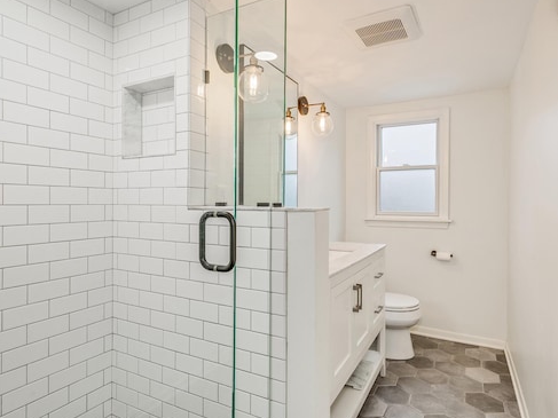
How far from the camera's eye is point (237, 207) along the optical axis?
146 centimetres

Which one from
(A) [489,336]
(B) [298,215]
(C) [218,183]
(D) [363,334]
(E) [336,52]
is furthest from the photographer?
(A) [489,336]

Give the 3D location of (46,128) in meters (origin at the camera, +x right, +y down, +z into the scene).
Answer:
(-1.09, -0.38, 1.65)

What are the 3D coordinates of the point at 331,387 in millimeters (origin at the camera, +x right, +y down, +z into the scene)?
(249, 830, 1527)

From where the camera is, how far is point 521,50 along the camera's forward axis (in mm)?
2165

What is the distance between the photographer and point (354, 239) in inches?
142

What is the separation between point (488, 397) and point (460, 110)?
7.91 ft

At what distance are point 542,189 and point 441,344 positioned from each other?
203 centimetres

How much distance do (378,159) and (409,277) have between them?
1.28 meters

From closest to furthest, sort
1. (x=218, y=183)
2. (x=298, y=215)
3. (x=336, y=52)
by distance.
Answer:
1. (x=298, y=215)
2. (x=218, y=183)
3. (x=336, y=52)

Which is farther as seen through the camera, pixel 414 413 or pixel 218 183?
pixel 414 413

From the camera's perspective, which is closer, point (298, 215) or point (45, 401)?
point (298, 215)

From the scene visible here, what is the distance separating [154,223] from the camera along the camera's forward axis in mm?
1749

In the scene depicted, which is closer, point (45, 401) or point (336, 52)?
point (45, 401)

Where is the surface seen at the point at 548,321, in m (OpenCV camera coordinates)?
(1.18, 0.49, 1.38)

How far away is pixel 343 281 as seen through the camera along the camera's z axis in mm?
1646

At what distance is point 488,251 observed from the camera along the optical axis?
2937mm

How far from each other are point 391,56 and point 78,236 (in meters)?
2.28

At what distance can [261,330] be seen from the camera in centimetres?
145

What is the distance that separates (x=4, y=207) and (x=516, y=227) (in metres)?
3.04

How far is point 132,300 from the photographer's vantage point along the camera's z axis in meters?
1.83

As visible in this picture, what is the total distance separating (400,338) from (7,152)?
2815 mm

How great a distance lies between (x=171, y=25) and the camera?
66.6 inches
